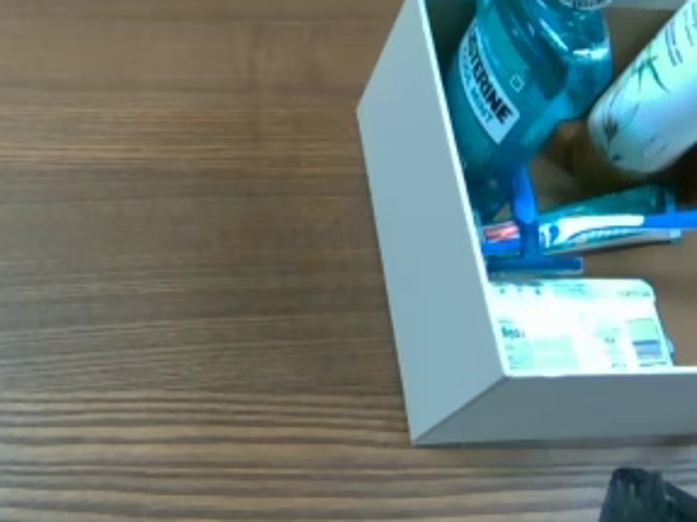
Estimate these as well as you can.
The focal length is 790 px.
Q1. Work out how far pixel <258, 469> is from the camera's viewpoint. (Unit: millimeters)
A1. approx. 344 mm

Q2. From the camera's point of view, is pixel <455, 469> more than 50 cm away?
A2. no

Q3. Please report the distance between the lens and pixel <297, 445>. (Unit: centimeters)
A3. approx. 35.2 cm

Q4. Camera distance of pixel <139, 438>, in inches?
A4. approx. 13.2 in

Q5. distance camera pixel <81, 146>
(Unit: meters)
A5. approx. 0.390 m

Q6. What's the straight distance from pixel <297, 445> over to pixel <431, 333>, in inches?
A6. approx. 3.0 in

